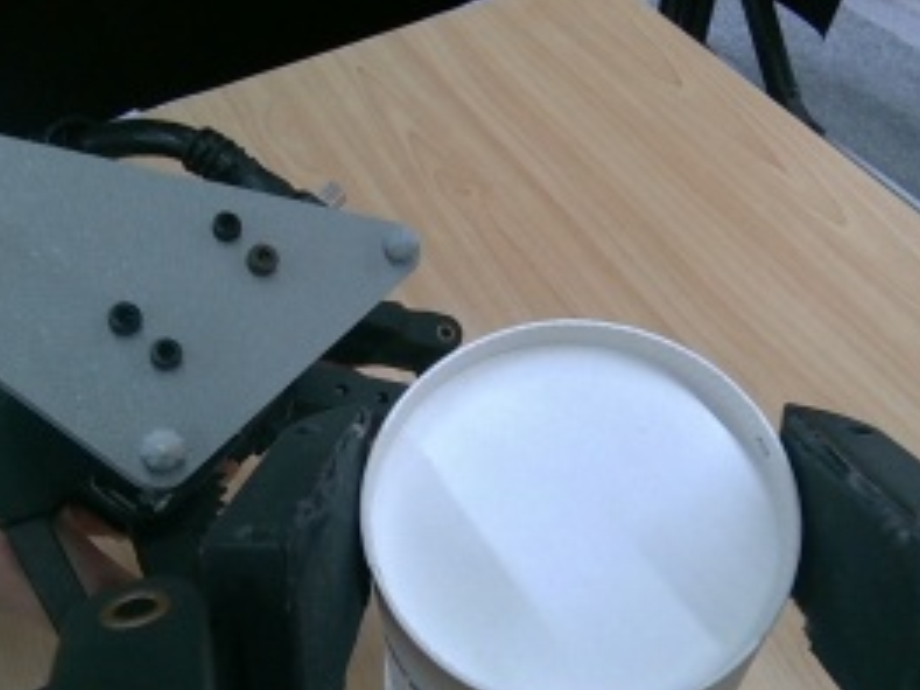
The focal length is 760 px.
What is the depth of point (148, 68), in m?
1.099
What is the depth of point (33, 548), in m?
0.143
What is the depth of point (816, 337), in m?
0.362
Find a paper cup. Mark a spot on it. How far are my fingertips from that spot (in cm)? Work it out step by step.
Where the fingertips would meet: pixel (565, 460), depth ≈ 11.2 cm
Paper cup: pixel (582, 513), depth ≈ 8.6 cm
Ahead = object depth - fingertip depth = 8.6 - 11.2 = -2.6 cm
Right of the fingertips ≈ 0.0 cm
Down from the fingertips ≈ 0.4 cm
Distance = sqrt(ahead^2 + right^2 + down^2) = sqrt((-2.6)^2 + 0.0^2 + 0.4^2) = 2.6 cm
